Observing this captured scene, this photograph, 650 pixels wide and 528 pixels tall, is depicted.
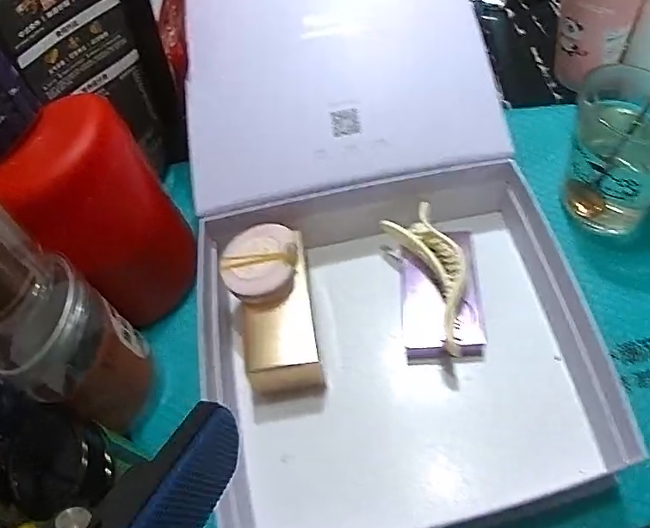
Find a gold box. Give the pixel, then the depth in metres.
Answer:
(283, 349), 0.305 metres

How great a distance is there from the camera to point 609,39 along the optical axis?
39.8 cm

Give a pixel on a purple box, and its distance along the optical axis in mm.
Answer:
(435, 326), 323 mm

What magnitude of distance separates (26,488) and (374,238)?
29.2 centimetres

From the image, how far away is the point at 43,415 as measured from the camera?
0.883 feet

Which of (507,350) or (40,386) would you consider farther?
(507,350)

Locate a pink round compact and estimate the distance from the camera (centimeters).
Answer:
(260, 263), 32.7 centimeters

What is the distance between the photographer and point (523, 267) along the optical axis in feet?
1.155

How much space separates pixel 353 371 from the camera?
331 mm

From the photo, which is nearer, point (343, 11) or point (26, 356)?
point (26, 356)

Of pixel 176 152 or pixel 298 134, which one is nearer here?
pixel 298 134

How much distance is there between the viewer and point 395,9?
1.190ft

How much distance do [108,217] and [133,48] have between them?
0.467 ft

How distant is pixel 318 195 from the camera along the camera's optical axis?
34.9 centimetres

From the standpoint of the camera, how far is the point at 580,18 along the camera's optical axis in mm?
395

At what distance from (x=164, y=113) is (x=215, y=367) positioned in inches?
8.78

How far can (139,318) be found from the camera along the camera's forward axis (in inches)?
14.48

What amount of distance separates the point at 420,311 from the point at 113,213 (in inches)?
7.99

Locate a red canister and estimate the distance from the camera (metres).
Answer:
(89, 207), 0.292 metres

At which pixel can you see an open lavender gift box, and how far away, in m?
[416,447], 0.298 m

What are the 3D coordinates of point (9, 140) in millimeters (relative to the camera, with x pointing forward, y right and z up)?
(285, -205, 73)

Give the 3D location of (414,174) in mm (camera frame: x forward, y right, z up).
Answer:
(345, 59, 60)
